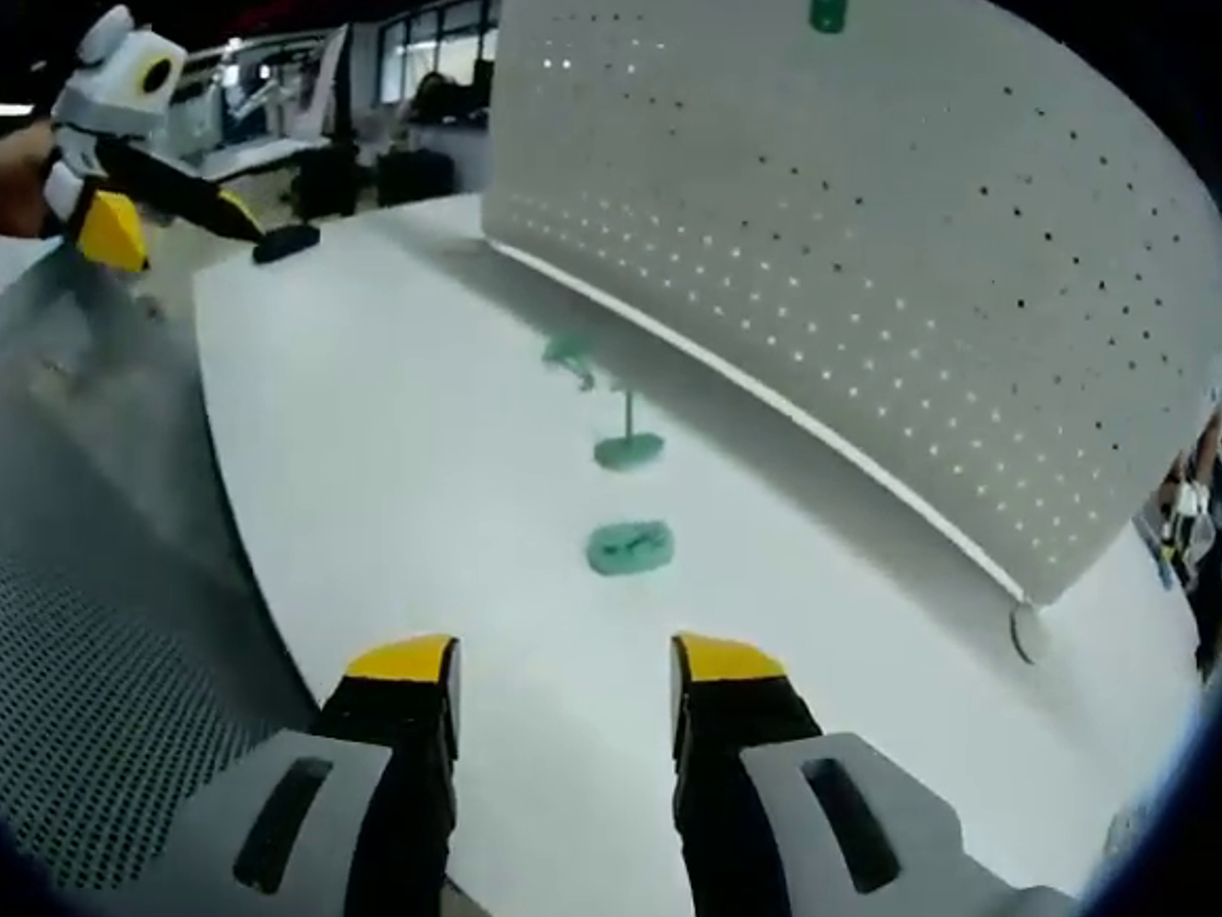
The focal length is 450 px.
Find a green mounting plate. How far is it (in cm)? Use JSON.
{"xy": [633, 547], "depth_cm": 21.8}
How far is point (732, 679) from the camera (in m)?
0.07
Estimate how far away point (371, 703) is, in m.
0.07
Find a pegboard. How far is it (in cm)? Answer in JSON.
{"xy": [919, 230], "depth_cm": 19.5}
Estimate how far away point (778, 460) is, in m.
0.29
